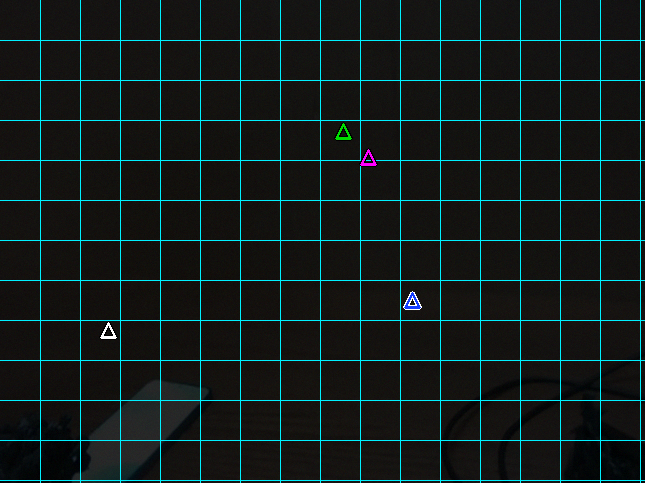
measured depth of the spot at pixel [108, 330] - 64.4 cm.
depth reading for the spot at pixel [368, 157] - 62.1 cm.
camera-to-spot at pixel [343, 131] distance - 62.1 cm.
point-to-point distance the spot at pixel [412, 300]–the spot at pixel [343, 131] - 21.9 cm.
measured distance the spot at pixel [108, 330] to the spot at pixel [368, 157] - 38.5 cm.
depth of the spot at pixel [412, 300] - 62.5 cm.
